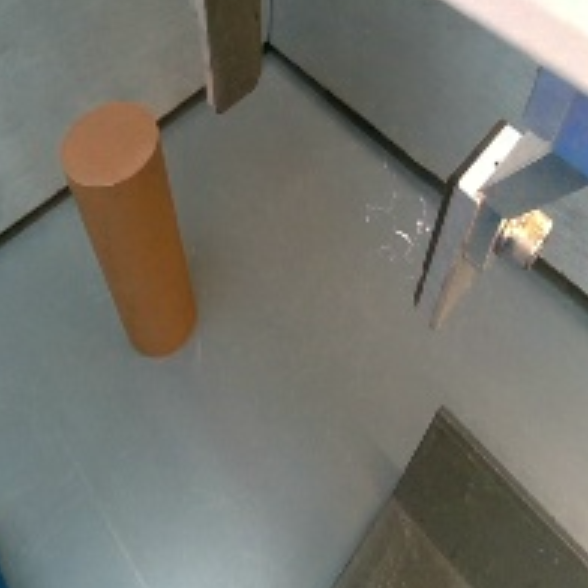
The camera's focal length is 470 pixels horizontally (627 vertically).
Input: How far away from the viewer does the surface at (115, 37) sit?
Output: 12.7 inches
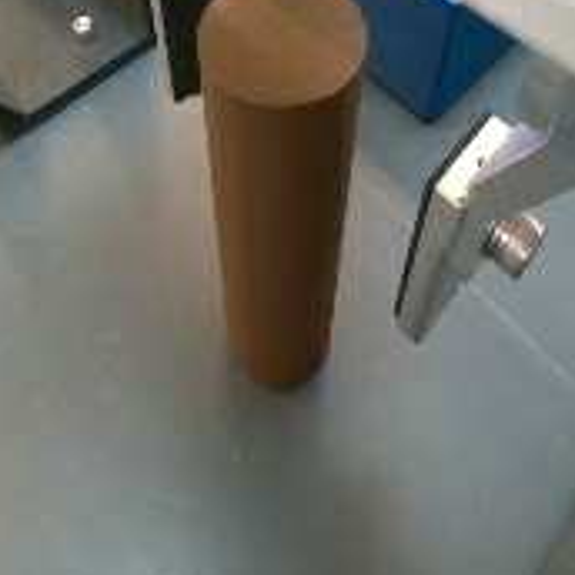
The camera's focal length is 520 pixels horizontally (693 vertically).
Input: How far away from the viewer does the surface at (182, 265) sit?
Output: 8.5 inches
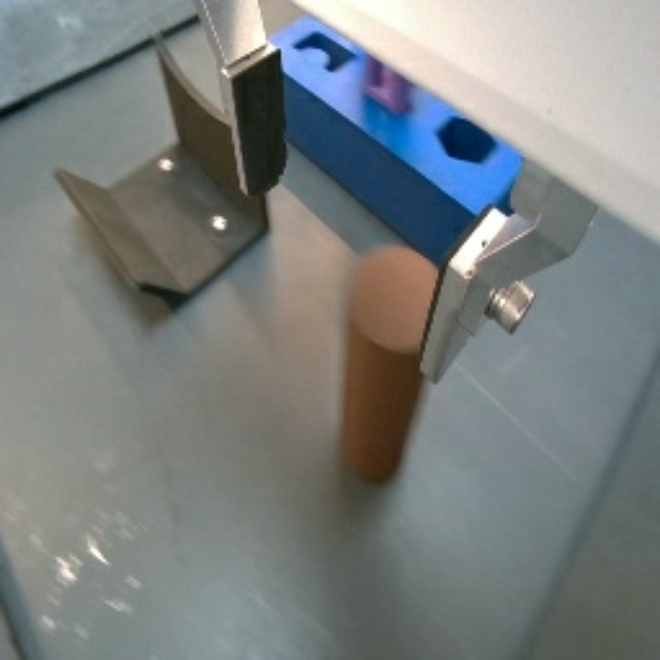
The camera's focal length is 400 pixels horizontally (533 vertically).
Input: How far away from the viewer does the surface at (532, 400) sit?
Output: 9.9 inches
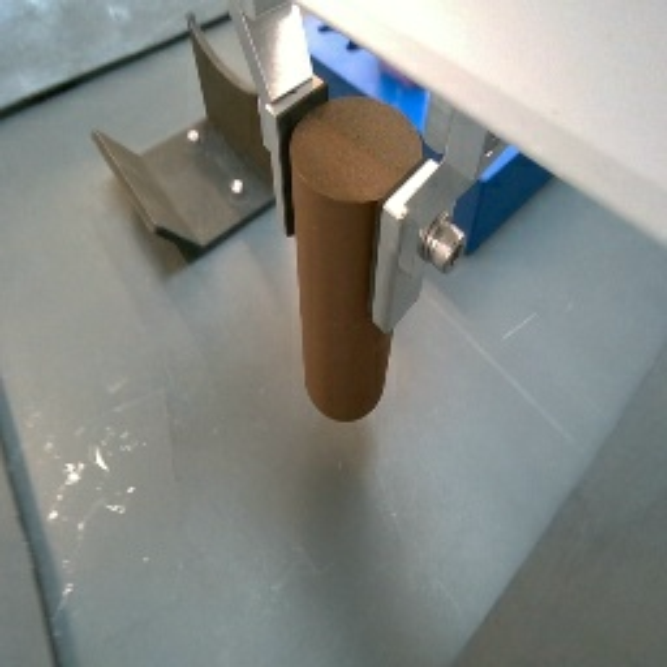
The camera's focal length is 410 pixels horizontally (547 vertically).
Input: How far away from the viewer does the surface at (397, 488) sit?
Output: 8.5 inches
